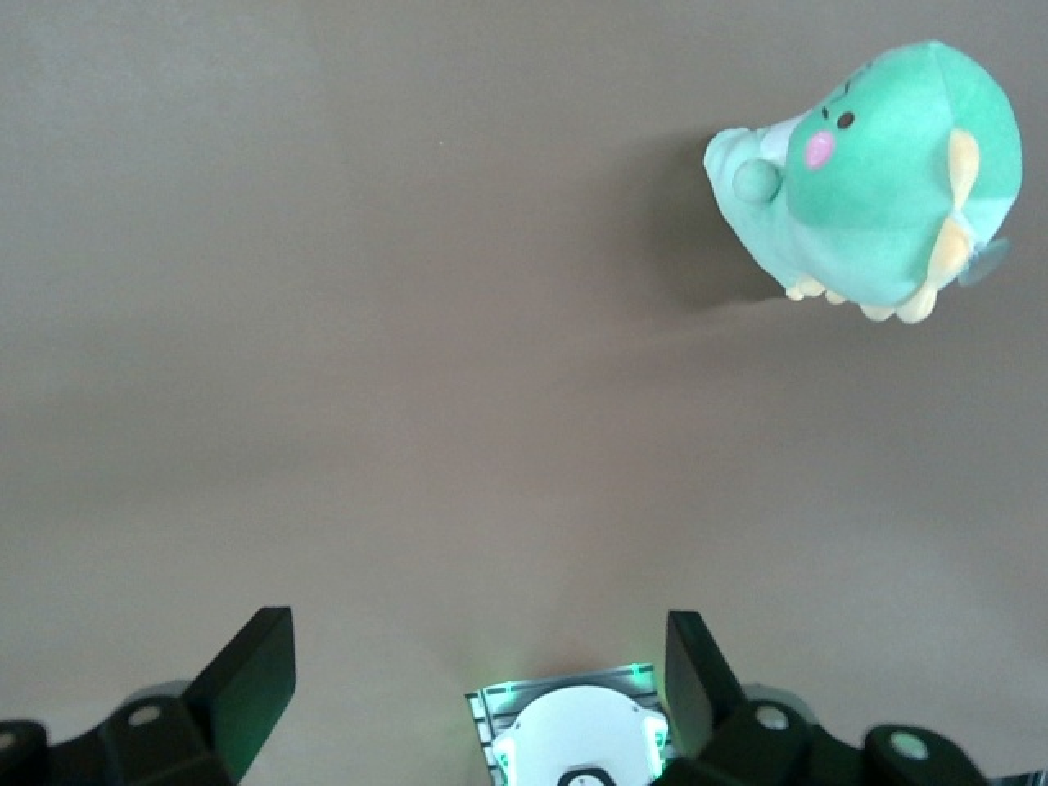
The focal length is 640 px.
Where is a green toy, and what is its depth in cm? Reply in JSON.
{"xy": [871, 200], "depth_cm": 30.2}
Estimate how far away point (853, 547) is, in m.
0.603
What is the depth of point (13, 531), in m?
0.554
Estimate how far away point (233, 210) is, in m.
0.452
